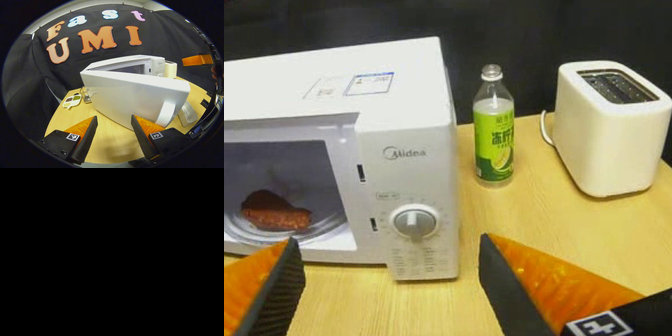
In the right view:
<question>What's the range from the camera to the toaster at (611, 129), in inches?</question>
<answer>17.4in.</answer>
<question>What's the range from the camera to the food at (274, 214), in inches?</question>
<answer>18.2in.</answer>
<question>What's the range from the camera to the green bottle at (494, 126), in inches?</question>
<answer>20.4in.</answer>
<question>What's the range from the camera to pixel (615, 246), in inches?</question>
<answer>17.1in.</answer>
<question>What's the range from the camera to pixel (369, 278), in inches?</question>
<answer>17.1in.</answer>
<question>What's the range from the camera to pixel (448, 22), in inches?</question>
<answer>25.8in.</answer>
